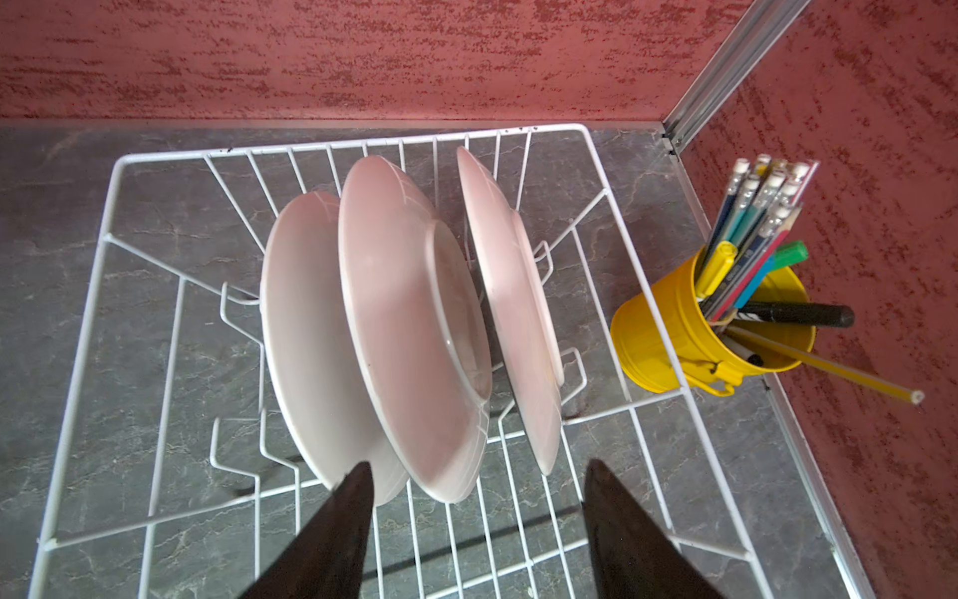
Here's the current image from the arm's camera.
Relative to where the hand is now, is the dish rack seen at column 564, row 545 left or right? right
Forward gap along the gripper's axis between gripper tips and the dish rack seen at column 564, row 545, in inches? 3.5 in
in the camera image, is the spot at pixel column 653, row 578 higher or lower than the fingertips lower
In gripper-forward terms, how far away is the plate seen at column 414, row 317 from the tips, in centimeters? 6.9 cm
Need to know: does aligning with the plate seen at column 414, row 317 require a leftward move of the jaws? yep
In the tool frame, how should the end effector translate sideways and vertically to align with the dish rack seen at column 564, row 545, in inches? right 2.9 in; down 7.8 in
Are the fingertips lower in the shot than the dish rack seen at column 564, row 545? nope
